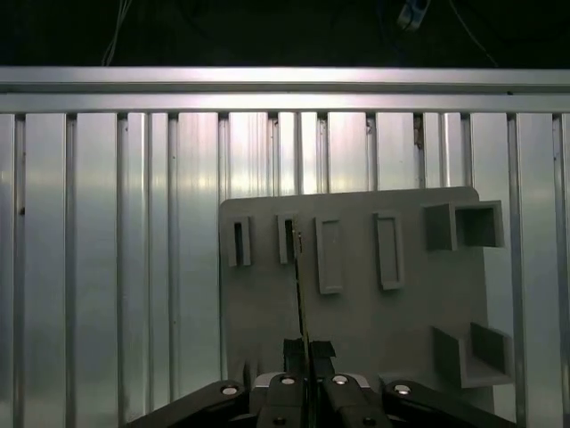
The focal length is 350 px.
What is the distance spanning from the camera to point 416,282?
0.275m

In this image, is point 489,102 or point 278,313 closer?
point 278,313

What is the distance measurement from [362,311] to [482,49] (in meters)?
1.245

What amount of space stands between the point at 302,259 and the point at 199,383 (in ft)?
0.411

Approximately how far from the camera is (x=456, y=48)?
1.154m

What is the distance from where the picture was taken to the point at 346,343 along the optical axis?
27.1 centimetres

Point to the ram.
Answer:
[300, 285]

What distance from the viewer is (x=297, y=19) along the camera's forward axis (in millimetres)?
1127

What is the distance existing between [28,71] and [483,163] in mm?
371

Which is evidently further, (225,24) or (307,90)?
(225,24)

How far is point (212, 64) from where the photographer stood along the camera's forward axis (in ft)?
3.643

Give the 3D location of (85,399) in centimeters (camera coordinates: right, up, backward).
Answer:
(-15.2, -13.8, -26.9)

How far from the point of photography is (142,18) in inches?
43.70

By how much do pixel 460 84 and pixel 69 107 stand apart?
316mm

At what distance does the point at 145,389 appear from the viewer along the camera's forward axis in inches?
10.66

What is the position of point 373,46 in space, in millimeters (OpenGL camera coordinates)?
(292, 558, -1135)

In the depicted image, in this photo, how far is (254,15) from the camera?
1.122m

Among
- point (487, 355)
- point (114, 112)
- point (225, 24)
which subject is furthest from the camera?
point (225, 24)
